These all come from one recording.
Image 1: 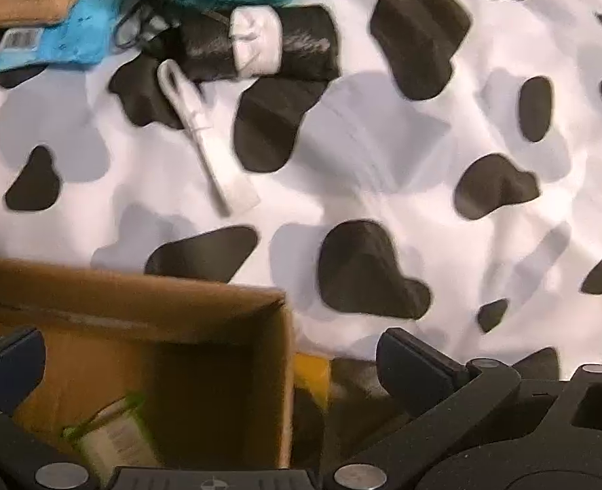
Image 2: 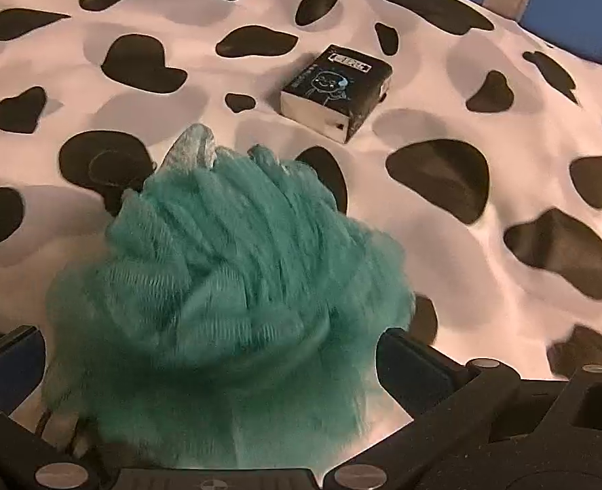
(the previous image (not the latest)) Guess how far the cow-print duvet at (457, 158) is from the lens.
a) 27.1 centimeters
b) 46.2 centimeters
a) 27.1 centimeters
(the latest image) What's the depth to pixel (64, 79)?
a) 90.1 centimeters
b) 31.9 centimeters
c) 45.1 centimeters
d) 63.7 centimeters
b) 31.9 centimeters
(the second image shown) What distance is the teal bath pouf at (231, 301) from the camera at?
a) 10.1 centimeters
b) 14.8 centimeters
b) 14.8 centimeters
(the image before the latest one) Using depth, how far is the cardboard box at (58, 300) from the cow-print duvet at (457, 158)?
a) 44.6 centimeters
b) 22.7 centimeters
b) 22.7 centimeters
